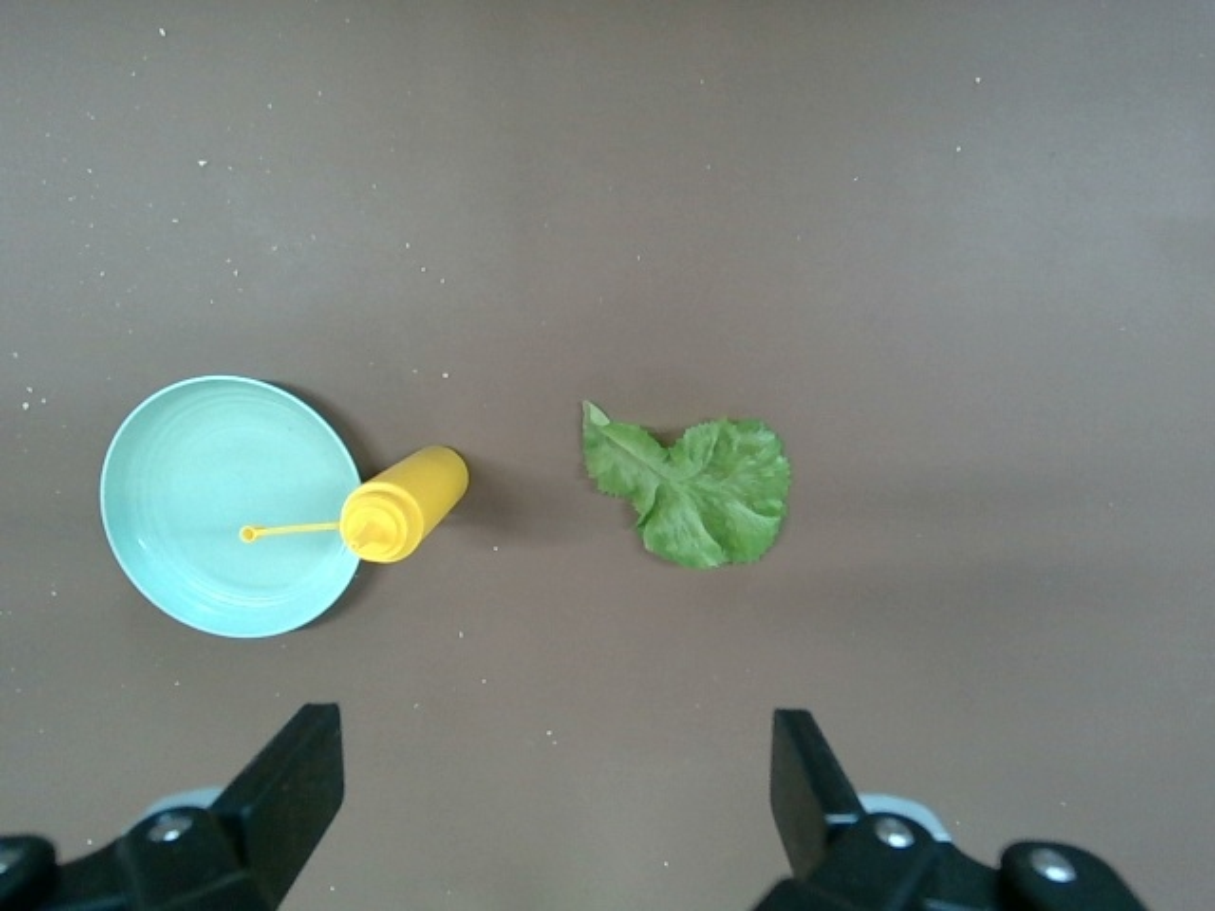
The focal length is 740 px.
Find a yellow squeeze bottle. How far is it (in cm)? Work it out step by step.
Position in the image: (399, 507)
Edges: (376, 477), (432, 527)
Apparent size = sqrt((432 - 376)**2 + (527 - 477)**2) = 75 px
Physical size ~ 4.4 cm
Distance = focal length * physical size / apparent size = 740 * 4.4 / 75 = 43.4 cm
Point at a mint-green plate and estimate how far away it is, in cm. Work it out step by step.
Position in the image: (221, 454)
Edges: (229, 376), (229, 634)
Apparent size = 634 - 376 = 258 px
Physical size ~ 19.6 cm
Distance = focal length * physical size / apparent size = 740 * 19.6 / 258 = 56.2 cm
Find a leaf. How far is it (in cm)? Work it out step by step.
Position in the image: (707, 494)
Edges: (592, 480), (785, 500)
Apparent size = sqrt((785 - 592)**2 + (500 - 480)**2) = 194 px
Physical size ~ 14.4 cm
Distance = focal length * physical size / apparent size = 740 * 14.4 / 194 = 54.9 cm
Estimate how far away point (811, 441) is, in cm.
54.3
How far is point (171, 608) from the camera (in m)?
0.552
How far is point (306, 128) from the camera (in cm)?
51.3
